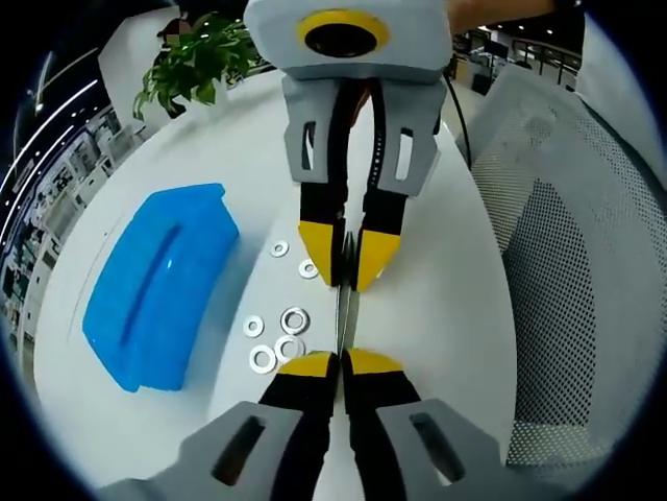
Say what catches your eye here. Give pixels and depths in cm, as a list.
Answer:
- thin metal tweezers (343,313): 13.6 cm

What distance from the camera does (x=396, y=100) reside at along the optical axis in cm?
8.3

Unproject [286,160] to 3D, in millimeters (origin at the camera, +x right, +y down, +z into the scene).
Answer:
(-65, -114, 255)

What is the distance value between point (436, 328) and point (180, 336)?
0.17m

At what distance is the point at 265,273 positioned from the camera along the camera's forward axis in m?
0.16

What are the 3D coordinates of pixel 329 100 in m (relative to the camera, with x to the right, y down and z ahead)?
(-0.004, -0.075, 0.092)

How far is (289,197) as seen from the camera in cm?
20.9

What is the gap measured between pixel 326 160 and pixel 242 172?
195 millimetres

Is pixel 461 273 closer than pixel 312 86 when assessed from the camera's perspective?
No

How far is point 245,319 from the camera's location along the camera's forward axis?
138mm

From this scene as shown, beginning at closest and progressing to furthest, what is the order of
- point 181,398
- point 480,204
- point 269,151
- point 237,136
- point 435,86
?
point 435,86
point 181,398
point 480,204
point 269,151
point 237,136

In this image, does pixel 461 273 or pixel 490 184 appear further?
pixel 490 184

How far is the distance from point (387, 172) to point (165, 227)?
233mm

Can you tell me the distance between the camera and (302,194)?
0.388ft

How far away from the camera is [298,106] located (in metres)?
0.10

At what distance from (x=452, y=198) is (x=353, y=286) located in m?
0.13

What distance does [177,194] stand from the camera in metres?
0.16

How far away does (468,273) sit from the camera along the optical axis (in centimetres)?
14.1
